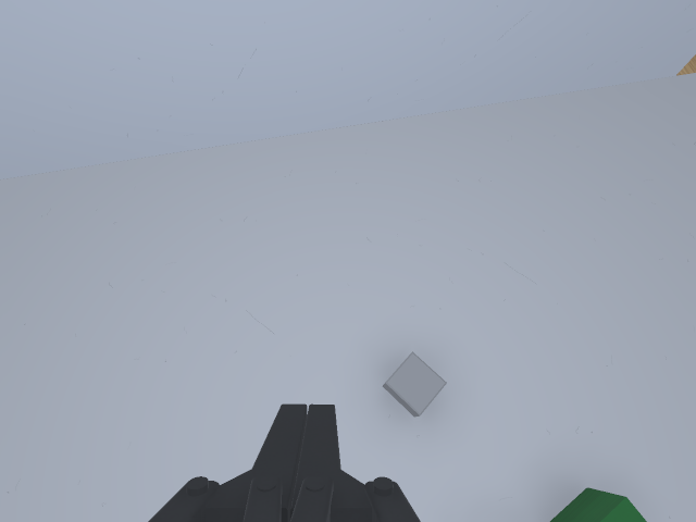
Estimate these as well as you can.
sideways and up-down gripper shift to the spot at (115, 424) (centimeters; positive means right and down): -14.6, +7.2
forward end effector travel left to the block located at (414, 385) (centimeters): 12.3
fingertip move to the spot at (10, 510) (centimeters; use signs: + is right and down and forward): -20.3, +11.7, +11.7
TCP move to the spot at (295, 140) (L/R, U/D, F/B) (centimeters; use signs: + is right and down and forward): -3.1, -14.8, +25.2
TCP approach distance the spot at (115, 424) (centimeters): 14.0
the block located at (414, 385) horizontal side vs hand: right
